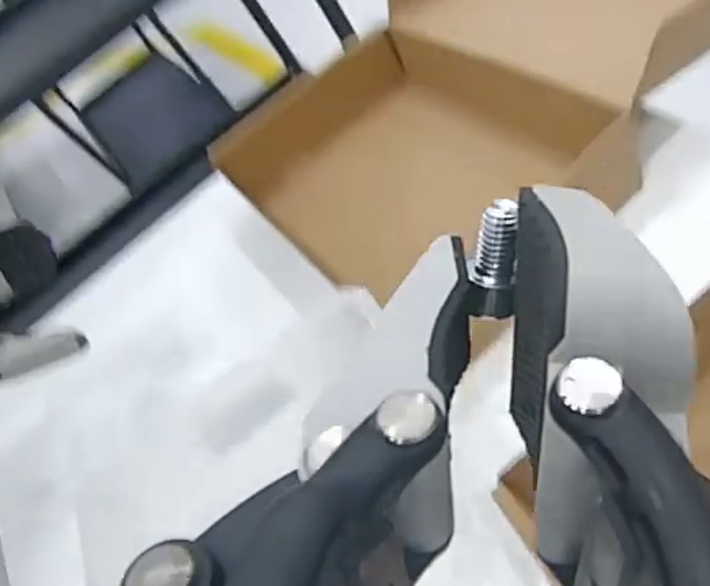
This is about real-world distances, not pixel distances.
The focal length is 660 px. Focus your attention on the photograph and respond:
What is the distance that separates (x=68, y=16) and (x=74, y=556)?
547 mm

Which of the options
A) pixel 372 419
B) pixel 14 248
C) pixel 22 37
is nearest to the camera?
pixel 372 419

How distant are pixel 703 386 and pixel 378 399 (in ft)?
1.019

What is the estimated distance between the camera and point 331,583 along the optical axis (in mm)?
76

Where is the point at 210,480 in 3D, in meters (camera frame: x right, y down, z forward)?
(-0.085, 0.113, 0.447)

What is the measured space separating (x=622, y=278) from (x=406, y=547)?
0.048 meters

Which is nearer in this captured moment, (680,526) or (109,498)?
(680,526)

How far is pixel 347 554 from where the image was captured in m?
0.080

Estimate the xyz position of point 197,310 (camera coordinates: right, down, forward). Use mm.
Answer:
(-128, 15, 596)

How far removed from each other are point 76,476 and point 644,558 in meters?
0.549

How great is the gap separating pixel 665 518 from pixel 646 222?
0.388 metres

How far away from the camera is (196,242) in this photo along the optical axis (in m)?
0.648

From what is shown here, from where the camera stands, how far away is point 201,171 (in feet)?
3.407

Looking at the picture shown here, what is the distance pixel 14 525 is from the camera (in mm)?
564

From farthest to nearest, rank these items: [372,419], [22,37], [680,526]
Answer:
[22,37] → [372,419] → [680,526]

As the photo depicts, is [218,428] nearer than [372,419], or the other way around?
[372,419]

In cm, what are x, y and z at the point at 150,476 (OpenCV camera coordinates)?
(-11.4, 10.5, 43.1)

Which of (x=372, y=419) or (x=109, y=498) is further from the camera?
(x=109, y=498)

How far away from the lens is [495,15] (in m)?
0.534

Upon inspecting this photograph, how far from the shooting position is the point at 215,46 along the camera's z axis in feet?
7.027

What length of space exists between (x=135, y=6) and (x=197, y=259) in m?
0.281

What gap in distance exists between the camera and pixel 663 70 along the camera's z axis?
15.69 inches

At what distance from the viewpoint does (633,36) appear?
17.58 inches
